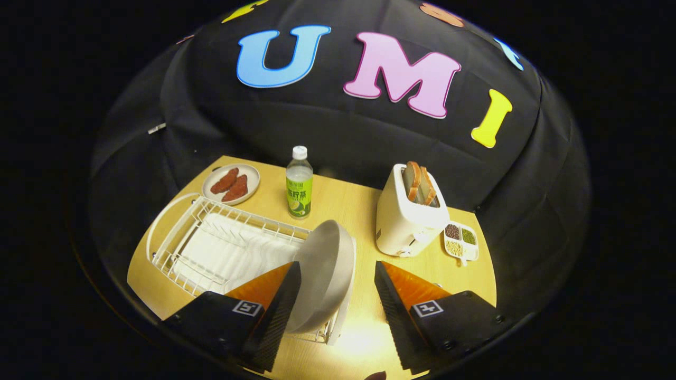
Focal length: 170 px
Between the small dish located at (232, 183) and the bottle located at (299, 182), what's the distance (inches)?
roughly 11.0 inches
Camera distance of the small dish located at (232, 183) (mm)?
Roughly 463 millimetres from the viewpoint.
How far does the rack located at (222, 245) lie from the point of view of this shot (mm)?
The rack located at (222, 245) sits about 324 millimetres away.
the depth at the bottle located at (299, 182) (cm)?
It's about 34.9 centimetres away.
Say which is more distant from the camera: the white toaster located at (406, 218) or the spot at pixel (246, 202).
The spot at pixel (246, 202) lies farther out.
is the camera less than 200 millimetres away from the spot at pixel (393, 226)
no
